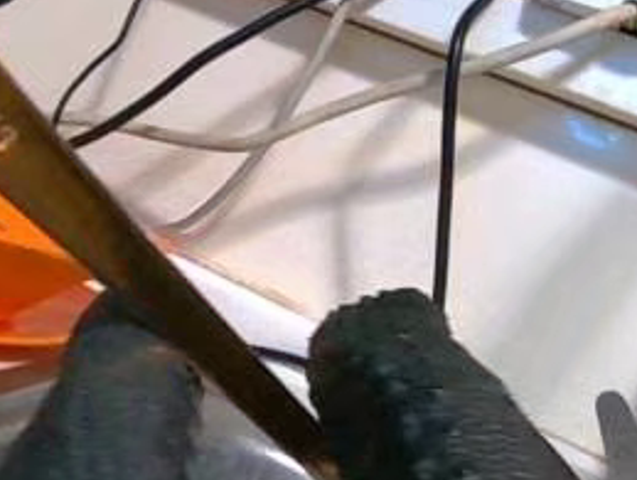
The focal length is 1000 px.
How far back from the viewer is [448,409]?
0.079 m

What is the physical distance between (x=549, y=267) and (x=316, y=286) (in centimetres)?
12.9

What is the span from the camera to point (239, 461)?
44.3 centimetres

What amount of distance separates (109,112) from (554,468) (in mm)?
546

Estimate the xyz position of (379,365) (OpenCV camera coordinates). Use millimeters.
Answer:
(5, 11, 89)

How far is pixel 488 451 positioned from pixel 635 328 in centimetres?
47.4

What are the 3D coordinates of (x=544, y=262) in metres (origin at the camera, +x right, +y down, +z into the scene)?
(0.117, 0.012, 0.534)

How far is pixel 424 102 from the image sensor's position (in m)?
0.556

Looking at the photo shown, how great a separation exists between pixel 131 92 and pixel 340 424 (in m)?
0.522

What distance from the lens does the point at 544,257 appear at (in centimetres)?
53.5

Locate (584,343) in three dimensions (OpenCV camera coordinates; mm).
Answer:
(136, 54, 529)

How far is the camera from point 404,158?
1.832 feet

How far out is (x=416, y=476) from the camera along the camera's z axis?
0.240ft

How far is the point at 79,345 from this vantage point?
8.9cm

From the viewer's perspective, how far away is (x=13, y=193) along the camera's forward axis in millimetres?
78

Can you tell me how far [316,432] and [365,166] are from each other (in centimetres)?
46.5

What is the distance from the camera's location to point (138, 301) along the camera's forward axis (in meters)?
0.088
